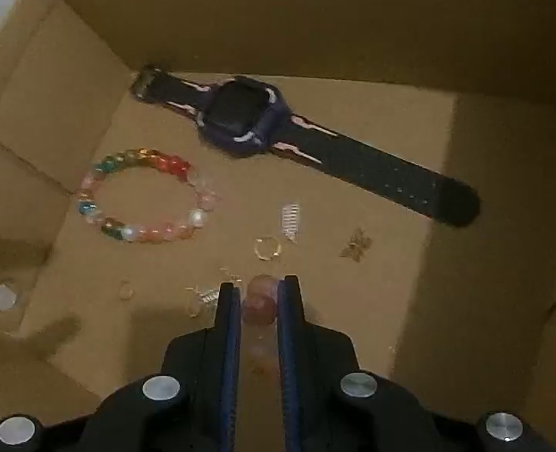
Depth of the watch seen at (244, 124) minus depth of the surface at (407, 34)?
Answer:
51 millimeters
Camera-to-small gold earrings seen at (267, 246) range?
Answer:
233 millimeters
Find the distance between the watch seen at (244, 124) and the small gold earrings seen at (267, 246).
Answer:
66 millimeters
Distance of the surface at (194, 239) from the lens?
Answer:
250 millimeters
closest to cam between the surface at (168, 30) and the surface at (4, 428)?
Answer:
The surface at (4, 428)
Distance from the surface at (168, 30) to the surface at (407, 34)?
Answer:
142 millimeters
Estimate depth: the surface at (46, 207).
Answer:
285 millimeters
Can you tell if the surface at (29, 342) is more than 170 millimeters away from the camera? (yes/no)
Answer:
Yes
